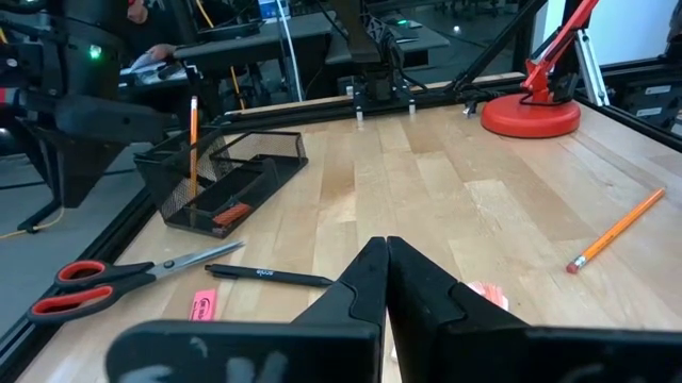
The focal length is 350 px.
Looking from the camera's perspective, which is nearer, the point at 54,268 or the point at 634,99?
the point at 634,99

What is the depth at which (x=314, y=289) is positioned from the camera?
0.323 meters

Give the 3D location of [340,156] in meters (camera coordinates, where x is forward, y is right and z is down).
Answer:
(0.566, -0.006, -0.062)

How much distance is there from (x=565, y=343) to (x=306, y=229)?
382 mm

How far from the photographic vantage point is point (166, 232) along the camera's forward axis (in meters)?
0.443

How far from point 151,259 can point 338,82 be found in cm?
77.5

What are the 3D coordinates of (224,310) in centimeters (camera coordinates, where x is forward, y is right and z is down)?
(31.7, -11.1, 10.7)

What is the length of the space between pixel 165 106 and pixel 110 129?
189.0 cm

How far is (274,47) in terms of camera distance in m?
0.950

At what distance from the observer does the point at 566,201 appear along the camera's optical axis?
1.263 feet

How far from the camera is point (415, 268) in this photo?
0.081m

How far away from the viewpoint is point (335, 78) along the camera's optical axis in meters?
1.022

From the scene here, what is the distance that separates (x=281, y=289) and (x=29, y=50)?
0.272 metres

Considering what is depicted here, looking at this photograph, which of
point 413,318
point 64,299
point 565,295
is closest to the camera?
point 413,318

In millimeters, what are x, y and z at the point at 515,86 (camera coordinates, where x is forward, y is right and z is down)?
(693, 347, -219)

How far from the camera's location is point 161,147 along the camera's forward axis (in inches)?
17.15

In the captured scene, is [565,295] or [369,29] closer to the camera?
[565,295]

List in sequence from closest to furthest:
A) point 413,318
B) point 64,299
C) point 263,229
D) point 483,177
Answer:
1. point 413,318
2. point 64,299
3. point 263,229
4. point 483,177

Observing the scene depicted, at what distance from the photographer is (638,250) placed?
31.0 cm

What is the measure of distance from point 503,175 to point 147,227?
0.477 m

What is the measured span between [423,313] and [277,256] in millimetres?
322

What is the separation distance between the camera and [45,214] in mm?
2285

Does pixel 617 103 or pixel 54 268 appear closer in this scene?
pixel 617 103
